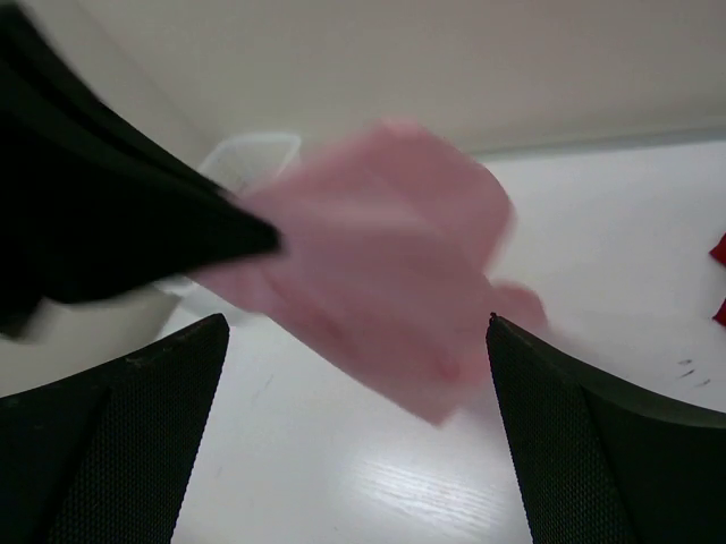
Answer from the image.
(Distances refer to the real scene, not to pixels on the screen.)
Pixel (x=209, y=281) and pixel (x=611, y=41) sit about 53.4 cm from each other.
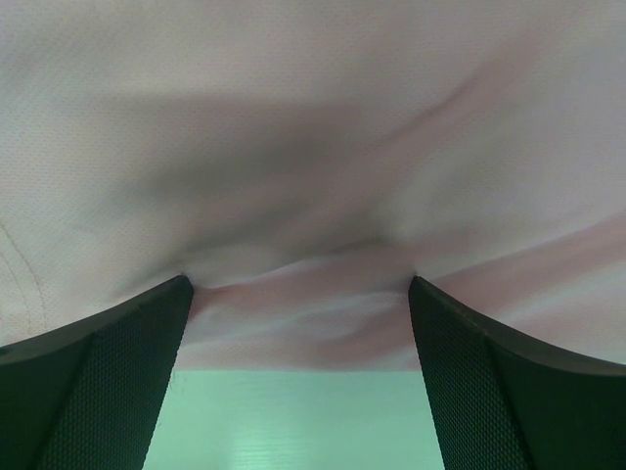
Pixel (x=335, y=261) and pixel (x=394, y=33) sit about 7.8 cm from each other.
